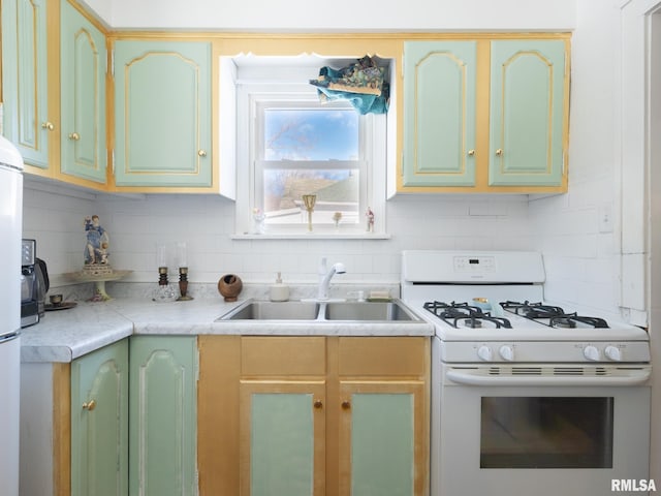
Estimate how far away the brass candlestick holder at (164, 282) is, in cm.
211.3
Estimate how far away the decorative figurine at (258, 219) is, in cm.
225.8
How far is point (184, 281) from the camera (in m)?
2.156
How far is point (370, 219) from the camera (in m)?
2.256
